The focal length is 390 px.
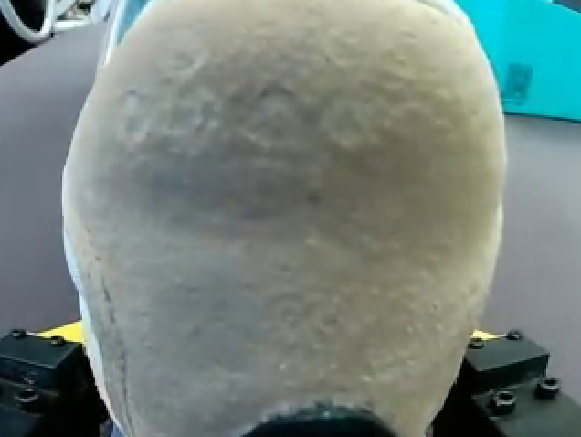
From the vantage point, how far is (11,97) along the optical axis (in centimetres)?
32.8

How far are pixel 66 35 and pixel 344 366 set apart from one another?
82.6cm

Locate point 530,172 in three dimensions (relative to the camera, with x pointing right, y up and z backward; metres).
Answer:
(0.196, 0.031, -0.268)

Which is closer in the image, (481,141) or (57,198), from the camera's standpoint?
(481,141)

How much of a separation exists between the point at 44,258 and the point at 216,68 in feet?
0.53

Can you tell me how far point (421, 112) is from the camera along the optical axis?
1.84 inches

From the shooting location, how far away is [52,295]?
0.460ft

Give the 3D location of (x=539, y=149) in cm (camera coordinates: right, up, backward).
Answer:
(24.2, 5.9, -31.1)

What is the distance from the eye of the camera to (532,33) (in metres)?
0.32

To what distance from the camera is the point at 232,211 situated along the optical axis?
4.8 cm

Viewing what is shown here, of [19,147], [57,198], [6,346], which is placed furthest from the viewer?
[19,147]

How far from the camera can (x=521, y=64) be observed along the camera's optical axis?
0.35m

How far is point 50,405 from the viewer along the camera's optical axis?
60 millimetres

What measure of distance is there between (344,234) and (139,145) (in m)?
0.03

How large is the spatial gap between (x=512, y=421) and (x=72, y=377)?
93mm

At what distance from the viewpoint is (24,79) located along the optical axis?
14.87 inches

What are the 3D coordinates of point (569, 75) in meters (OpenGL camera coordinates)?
(0.348, 0.162, -0.359)

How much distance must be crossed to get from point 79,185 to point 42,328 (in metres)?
0.11

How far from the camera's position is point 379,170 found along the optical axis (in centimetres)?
4.8

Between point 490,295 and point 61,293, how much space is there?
193mm

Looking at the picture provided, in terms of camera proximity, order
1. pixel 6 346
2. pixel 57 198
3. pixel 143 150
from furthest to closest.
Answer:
1. pixel 57 198
2. pixel 6 346
3. pixel 143 150

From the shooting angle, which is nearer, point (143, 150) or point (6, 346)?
point (143, 150)

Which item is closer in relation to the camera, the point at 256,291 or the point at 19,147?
the point at 256,291
